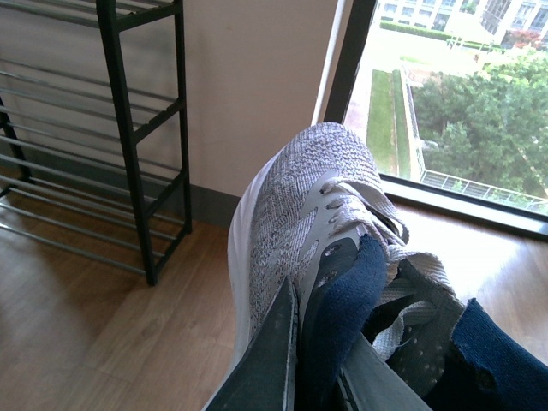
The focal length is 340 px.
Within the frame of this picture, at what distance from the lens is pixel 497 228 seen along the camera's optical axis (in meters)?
1.073

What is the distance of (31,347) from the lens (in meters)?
0.665

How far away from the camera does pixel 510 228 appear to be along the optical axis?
39.70 inches

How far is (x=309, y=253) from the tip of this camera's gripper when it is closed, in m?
0.010

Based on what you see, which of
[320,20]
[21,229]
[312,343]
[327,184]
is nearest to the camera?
[312,343]

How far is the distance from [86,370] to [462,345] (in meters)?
0.737

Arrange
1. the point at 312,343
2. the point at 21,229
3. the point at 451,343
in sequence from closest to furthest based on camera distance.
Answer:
the point at 312,343, the point at 451,343, the point at 21,229

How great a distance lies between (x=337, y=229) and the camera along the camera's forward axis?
0.310 ft

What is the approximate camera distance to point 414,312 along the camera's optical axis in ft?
0.357

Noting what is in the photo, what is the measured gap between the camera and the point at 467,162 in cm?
98.7

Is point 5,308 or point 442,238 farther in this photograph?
point 442,238

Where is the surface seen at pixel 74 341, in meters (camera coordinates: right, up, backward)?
(-0.403, -0.266, -0.683)

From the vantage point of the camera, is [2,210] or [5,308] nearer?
[5,308]

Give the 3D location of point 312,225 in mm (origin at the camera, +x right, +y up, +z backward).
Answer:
(13, -5, -114)

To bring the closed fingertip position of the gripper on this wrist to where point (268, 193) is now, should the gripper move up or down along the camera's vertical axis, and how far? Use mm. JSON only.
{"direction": "up", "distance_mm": 30}

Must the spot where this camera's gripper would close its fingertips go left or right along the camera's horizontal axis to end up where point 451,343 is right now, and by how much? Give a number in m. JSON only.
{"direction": "right", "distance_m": 0.043}

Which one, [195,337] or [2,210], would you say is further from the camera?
[2,210]

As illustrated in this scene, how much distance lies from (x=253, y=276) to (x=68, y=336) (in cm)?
73.2

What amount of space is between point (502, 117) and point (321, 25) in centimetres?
61.3

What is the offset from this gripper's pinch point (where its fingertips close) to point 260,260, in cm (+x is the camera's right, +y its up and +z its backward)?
(-1.3, 0.3, -2.9)

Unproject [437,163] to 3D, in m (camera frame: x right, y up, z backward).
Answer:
(0.480, 0.137, -1.001)

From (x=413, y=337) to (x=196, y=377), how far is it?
25.51 inches

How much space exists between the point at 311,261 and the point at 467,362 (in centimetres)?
5.0

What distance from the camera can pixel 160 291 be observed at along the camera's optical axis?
0.794 metres

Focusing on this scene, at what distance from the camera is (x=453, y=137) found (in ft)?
3.146

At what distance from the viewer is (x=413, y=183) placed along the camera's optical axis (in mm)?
1038
